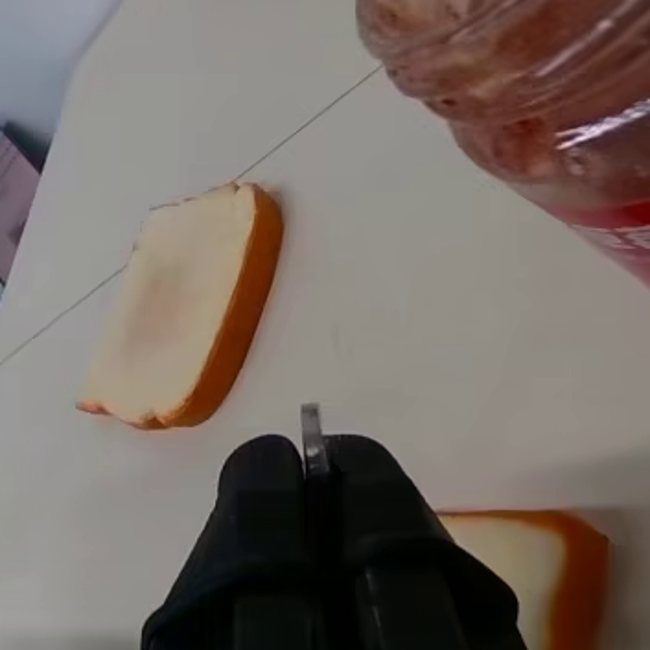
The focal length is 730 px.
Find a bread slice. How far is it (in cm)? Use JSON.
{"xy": [197, 277], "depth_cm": 29.6}
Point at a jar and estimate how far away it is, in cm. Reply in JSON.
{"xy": [639, 92], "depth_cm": 7.3}
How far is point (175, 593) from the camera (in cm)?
6.9
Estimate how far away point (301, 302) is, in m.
0.248
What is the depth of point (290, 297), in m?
0.255
